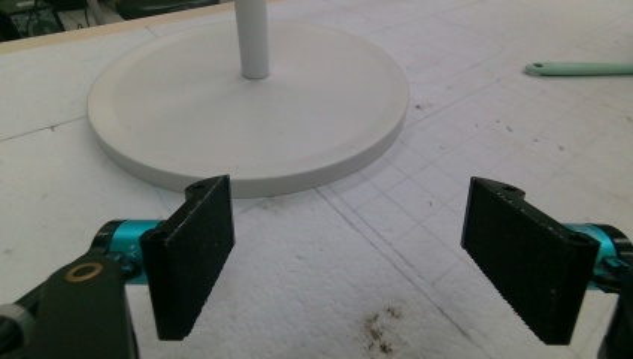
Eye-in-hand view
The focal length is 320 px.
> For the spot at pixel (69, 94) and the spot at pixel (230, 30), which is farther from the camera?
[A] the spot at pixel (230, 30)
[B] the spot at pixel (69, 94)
A
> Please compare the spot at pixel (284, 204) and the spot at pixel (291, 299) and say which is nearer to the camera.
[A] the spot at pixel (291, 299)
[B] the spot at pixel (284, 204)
A
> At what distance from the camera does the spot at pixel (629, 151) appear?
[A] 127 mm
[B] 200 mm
B
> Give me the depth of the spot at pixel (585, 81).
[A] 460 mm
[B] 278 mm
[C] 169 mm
B
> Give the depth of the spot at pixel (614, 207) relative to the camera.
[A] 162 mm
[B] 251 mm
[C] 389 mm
A
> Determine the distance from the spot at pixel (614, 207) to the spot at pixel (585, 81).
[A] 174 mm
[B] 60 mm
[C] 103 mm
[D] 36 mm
A
